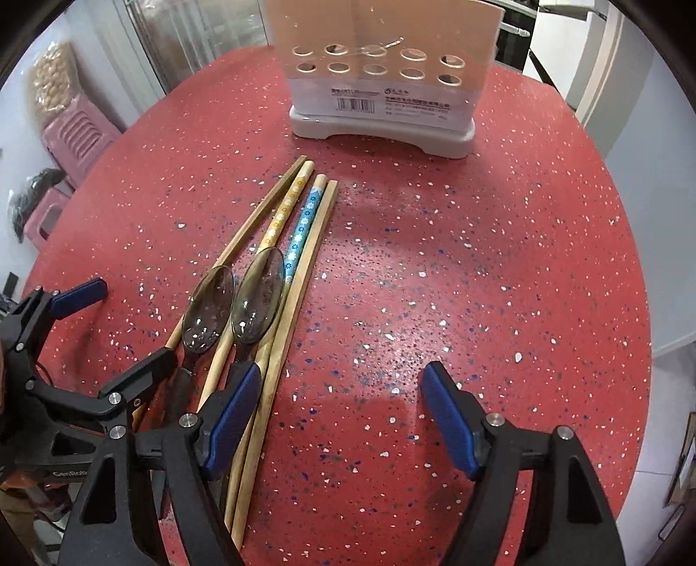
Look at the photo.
> The red speckled table seen at (434,261) is less than 10 centimeters from camera, true? Reply YES or NO.
NO
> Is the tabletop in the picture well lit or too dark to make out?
The tabletop is well lit and easy to make out, with soft reflections on its surface.
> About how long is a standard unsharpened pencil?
A standard unsharpened pencil is about 19 centimetres long.
> From the camera, how far is the spot at (483,354) (centimeters)? Tell me briefly.
12.3 centimeters or so.
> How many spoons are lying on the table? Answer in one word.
Two
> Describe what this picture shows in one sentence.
Black gripper fingers with blue pads reach over a red speckled table where spoons and wooden chopsticks lie near a plastic holder with holes in it.
> The spot at (416,107) vs the spot at (506,332), which is nearer the lens? Tell me briefly.
The spot at (506,332) is closer.
